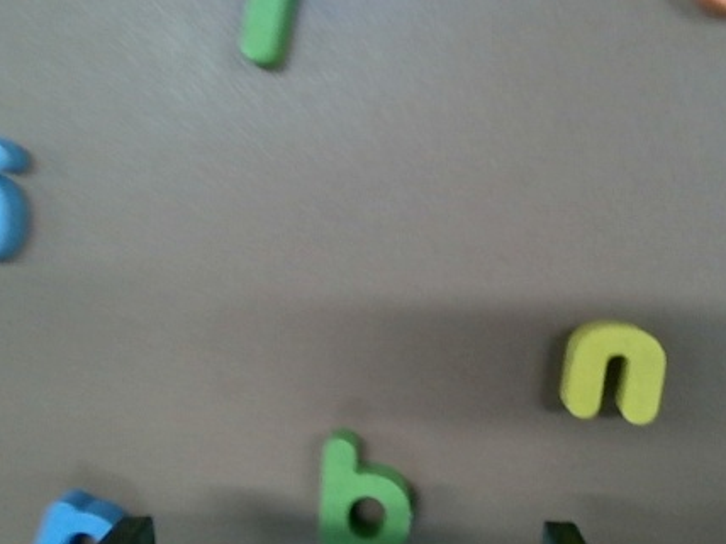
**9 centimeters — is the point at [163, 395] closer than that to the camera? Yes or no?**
no

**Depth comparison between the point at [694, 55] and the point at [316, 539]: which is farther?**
the point at [316, 539]

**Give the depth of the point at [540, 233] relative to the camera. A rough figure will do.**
approx. 16 centimeters

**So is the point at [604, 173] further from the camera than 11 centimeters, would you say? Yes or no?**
yes

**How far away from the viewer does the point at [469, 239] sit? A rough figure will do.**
approx. 17 centimeters

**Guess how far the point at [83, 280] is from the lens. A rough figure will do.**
approx. 18 centimeters

